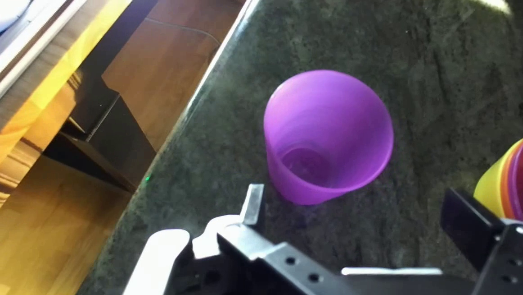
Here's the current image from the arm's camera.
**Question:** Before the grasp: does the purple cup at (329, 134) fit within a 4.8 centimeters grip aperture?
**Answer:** no

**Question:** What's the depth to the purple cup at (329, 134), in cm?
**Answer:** It's roughly 25.3 centimeters from the lens.

